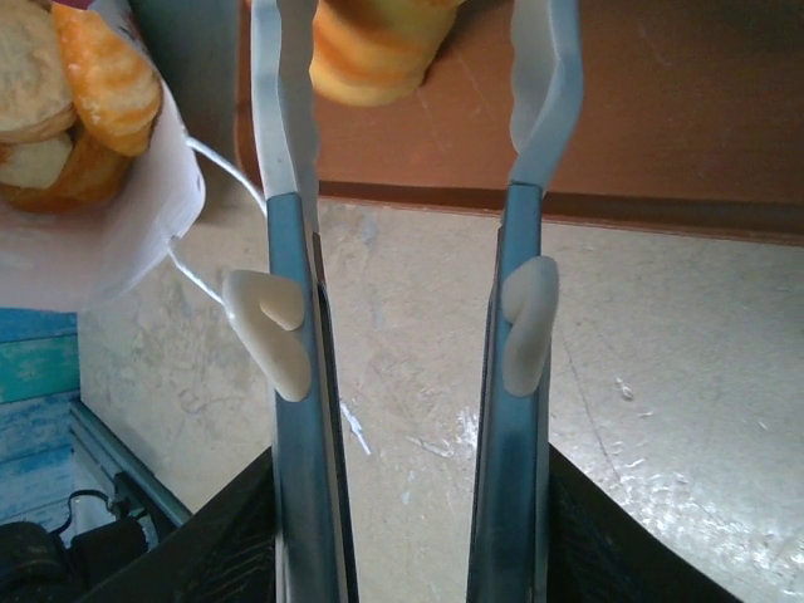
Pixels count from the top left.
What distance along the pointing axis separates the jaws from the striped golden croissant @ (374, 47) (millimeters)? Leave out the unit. 108
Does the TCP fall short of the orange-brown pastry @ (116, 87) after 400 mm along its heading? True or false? false
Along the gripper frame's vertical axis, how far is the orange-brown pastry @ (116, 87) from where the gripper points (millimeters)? up 49
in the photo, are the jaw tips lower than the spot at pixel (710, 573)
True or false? false
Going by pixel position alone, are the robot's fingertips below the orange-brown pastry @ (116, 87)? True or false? true
